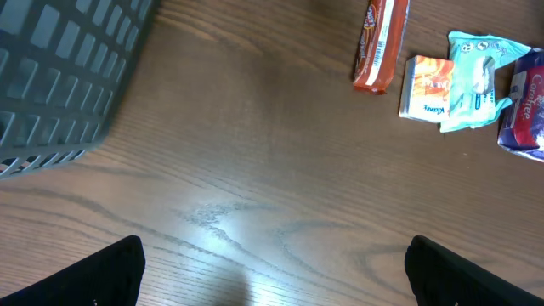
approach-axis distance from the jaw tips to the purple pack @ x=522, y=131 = 9.2 in.
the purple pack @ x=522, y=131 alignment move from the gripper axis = Right by 11.6 in / down by 1.8 in.
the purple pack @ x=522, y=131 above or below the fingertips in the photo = Above.
